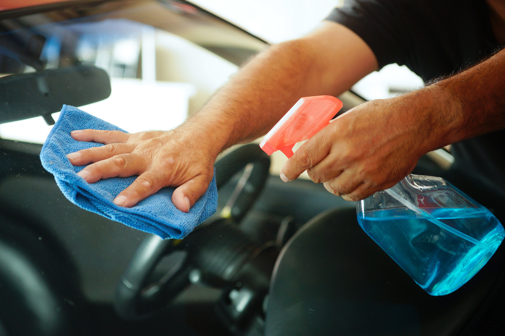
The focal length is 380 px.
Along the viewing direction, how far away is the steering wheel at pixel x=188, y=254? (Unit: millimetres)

About 595 millimetres.

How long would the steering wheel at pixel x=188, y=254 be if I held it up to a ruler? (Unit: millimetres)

341 millimetres end to end.

